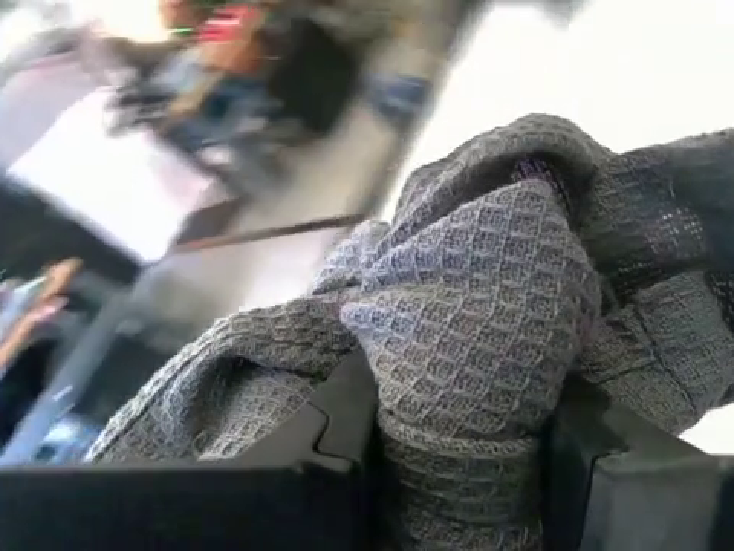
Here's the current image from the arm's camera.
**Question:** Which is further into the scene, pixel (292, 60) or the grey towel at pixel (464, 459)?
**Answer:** Pixel (292, 60).

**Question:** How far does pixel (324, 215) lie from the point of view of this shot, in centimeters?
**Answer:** 297.1 centimeters.

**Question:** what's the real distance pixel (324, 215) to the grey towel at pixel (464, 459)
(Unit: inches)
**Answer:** 115.6 inches.

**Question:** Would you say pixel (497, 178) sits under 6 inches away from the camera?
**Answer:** Yes.

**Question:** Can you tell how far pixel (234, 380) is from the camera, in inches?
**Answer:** 4.0 inches.

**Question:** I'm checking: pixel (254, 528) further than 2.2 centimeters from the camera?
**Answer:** Yes.

